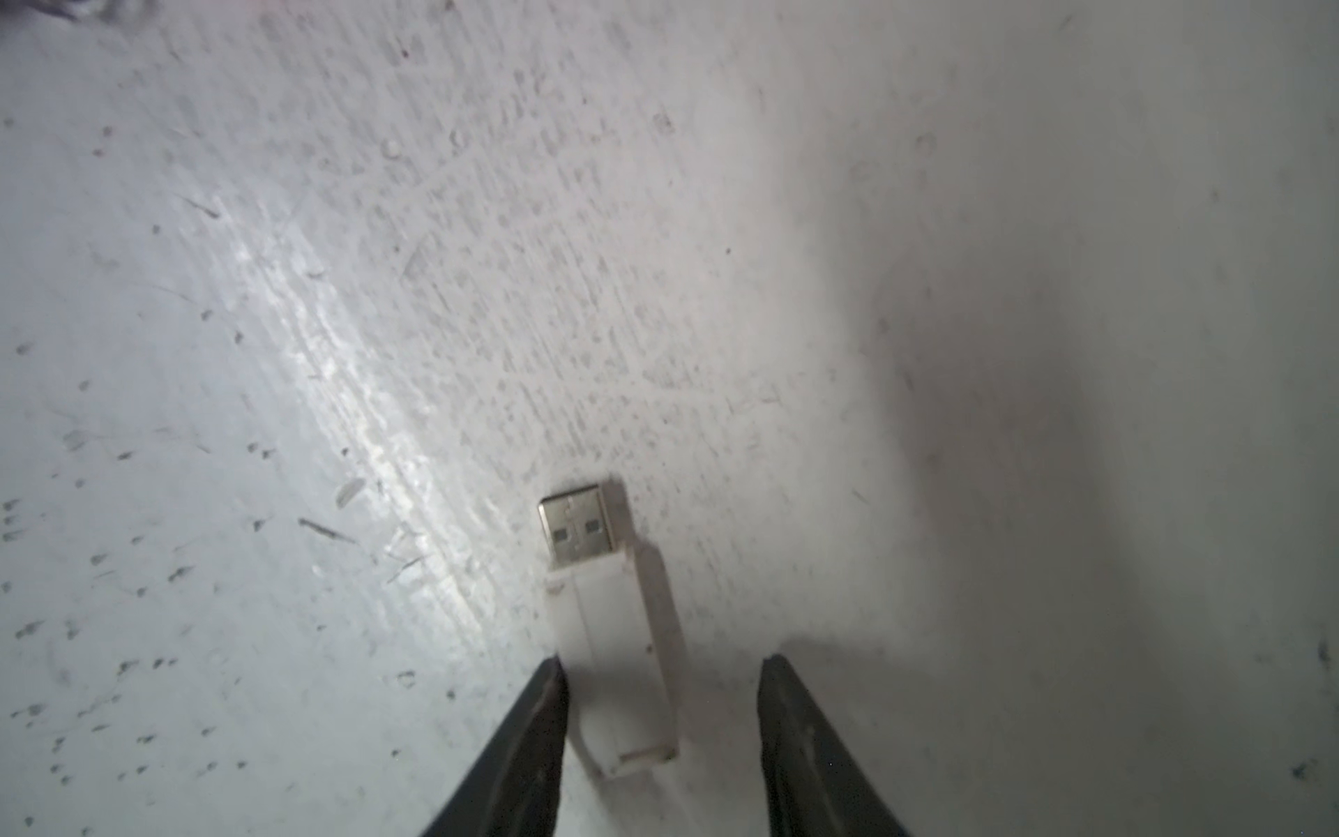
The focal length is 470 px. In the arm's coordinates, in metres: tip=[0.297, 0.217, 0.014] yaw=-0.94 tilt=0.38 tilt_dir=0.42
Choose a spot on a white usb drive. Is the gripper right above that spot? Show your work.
White usb drive: pixel (616, 653)
Spot straight below the gripper: (667, 682)
Error right in the picture ≈ -0.011 m
Error up in the picture ≈ 0.007 m
Picture right, in the arm's axes = (cos(yaw), sin(yaw)) = (cos(-0.94), sin(-0.94)) = (0.590, -0.808)
Picture up, in the arm's axes = (-sin(yaw), cos(yaw)) = (0.808, 0.590)
Move = error right × picture right + error up × picture up = -0.011 × (0.590, -0.808) + 0.007 × (0.808, 0.590) = (-0.001, 0.013) m
Goal = tip + move = (0.297, 0.217) + (-0.001, 0.013) = (0.296, 0.230) m
Distance to move = √((-0.001)² + 0.013²) = 0.013 m
Lined up (within 0.02 m)? 0.013 < 0.02, so yes
